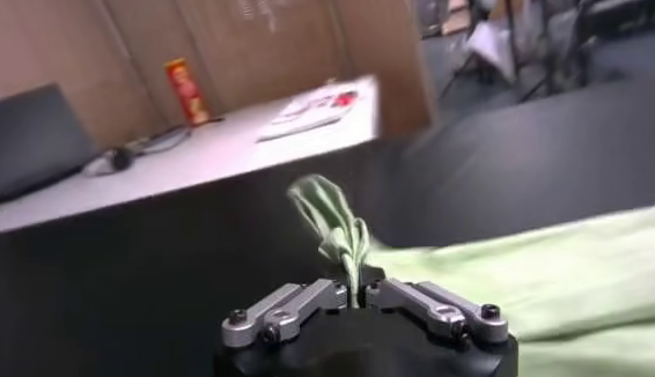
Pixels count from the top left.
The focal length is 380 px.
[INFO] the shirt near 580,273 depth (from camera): 0.266 m
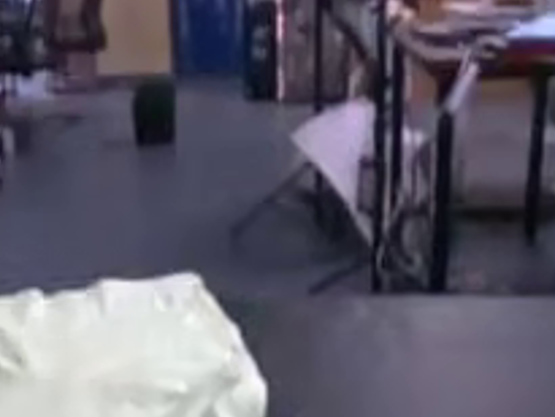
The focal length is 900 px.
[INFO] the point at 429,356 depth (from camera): 0.486 m
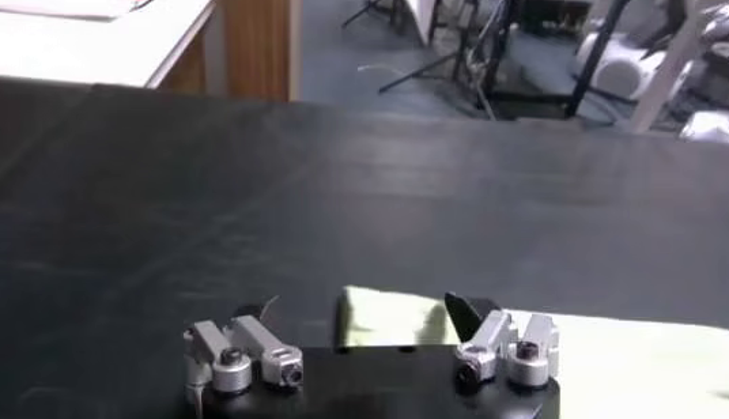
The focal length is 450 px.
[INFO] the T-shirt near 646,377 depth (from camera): 0.219 m
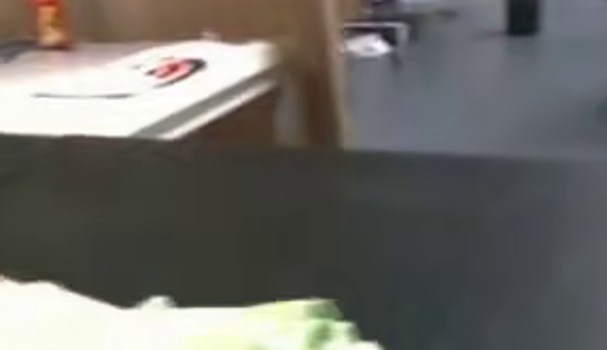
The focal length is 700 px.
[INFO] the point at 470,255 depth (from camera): 0.441 m
